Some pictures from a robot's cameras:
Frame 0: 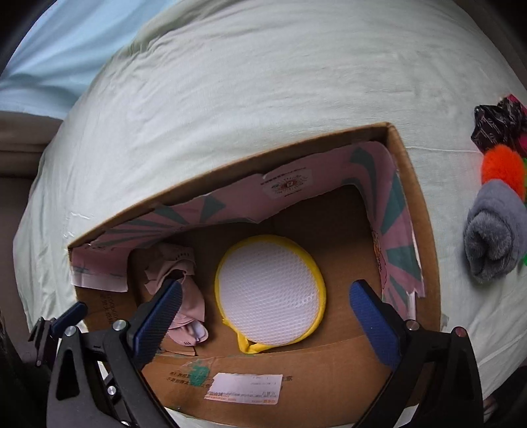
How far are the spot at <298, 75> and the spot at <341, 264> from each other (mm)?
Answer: 200 millimetres
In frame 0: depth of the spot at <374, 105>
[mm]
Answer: 154 millimetres
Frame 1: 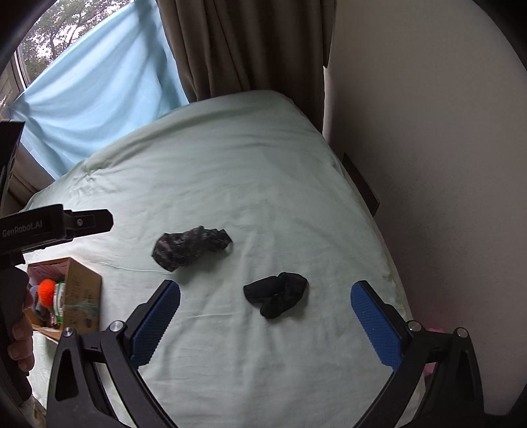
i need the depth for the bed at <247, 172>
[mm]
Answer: 413 millimetres
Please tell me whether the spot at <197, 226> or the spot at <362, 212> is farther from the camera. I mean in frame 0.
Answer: the spot at <197, 226>
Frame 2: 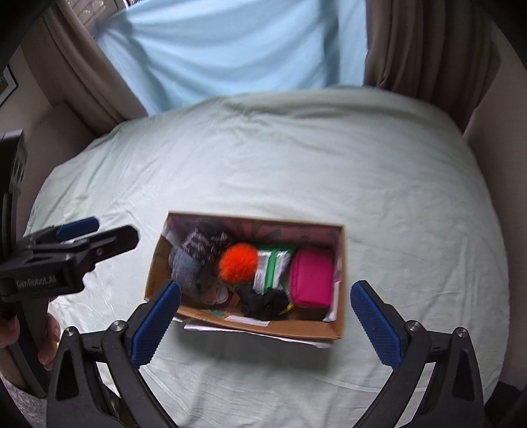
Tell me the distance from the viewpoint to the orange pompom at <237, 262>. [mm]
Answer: 314 millimetres
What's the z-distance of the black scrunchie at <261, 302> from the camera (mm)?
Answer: 286 millimetres
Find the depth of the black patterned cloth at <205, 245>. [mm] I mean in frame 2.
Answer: 311 millimetres
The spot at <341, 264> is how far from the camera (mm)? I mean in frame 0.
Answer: 161 millimetres
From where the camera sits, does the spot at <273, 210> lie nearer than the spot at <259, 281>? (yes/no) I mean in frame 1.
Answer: no
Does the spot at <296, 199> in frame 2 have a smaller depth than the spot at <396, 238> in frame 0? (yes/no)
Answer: no
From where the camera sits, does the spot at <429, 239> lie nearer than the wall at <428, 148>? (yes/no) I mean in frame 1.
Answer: no
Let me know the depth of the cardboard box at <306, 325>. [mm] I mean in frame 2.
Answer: 274 millimetres
